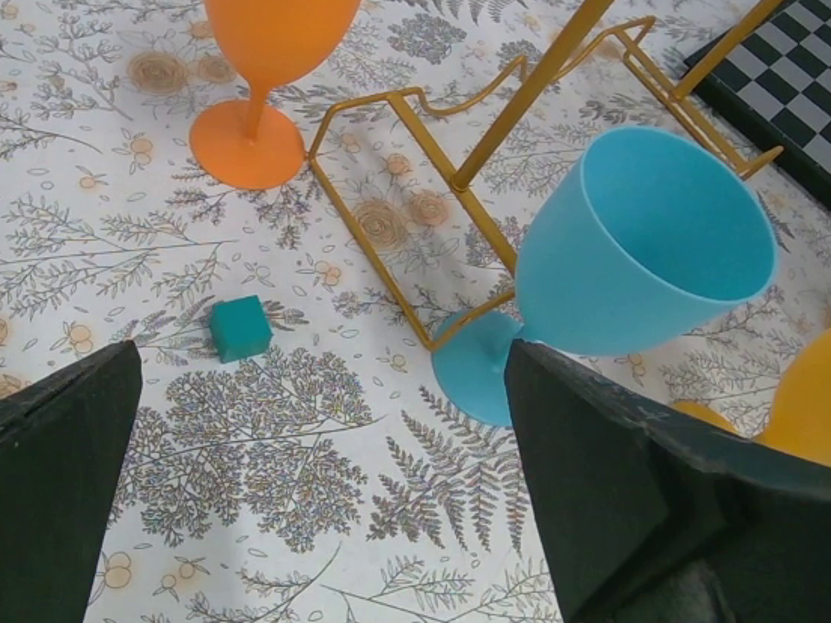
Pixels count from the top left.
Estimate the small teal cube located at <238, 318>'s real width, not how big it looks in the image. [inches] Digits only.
1.2

